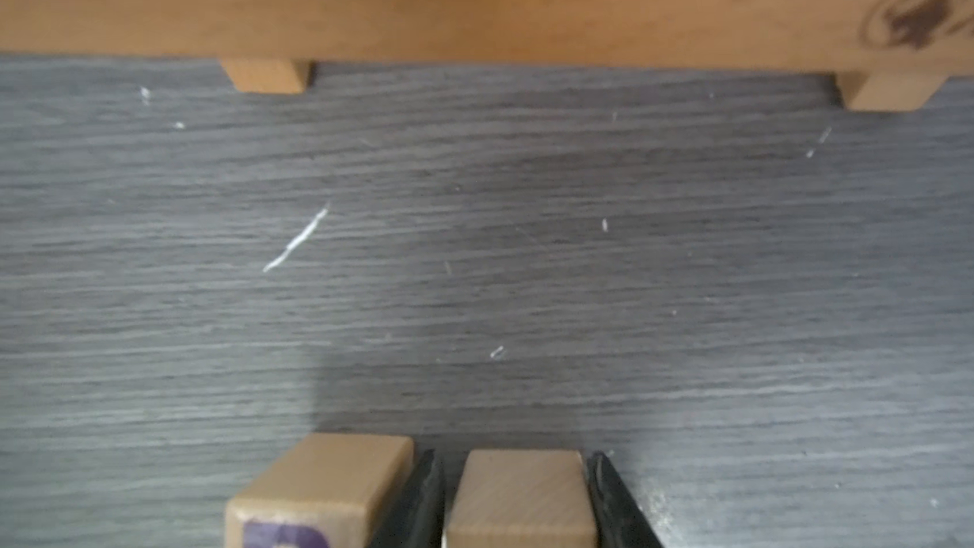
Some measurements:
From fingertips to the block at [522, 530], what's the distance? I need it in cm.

About 2.1 centimeters straight-line.

